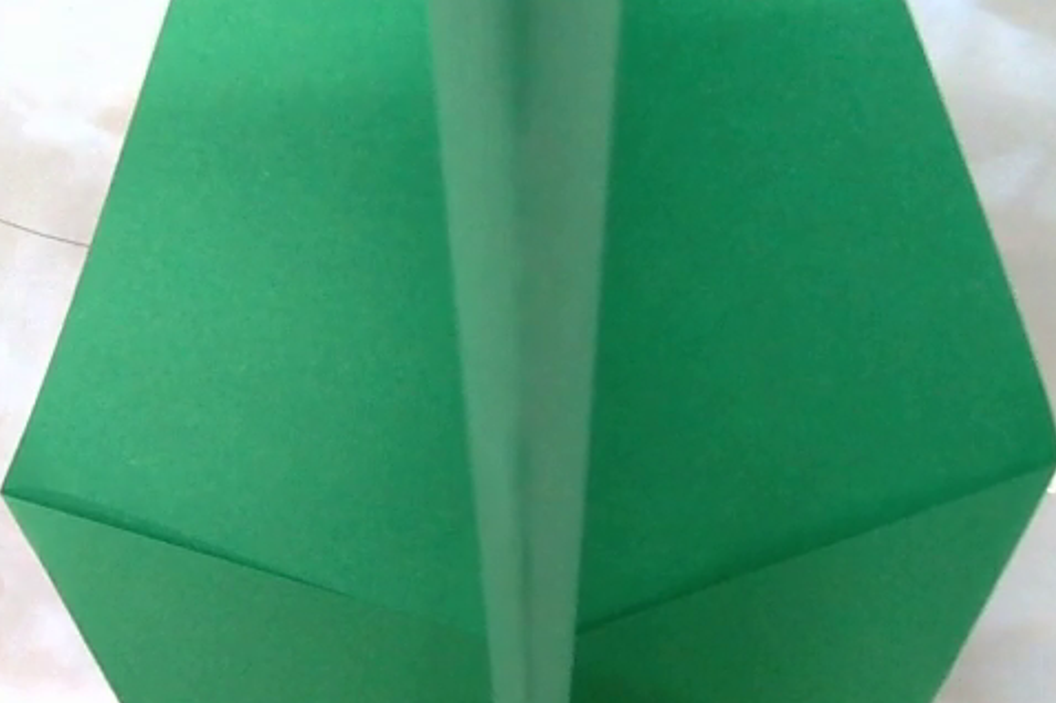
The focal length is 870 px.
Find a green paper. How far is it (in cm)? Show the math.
Pixel: (317, 487)
Endpoints: (93, 250), (1004, 561)
Apparent size = sqrt((1004 - 93)^2 + (561 - 250)^2) = 963 px
Actual size: about 9.8 cm
Distance = focal length * actual size / apparent size = 870 * 9.8 / 963 = 8.9 cm
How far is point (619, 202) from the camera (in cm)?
8.5
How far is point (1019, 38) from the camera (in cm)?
10.0
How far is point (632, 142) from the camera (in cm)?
8.5
